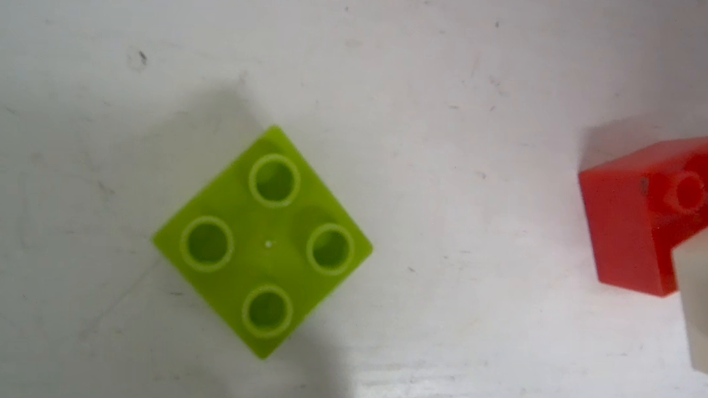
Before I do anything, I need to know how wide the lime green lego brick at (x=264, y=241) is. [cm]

About 3.1 centimetres.

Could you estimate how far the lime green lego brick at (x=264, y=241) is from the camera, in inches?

About 3.3 inches.

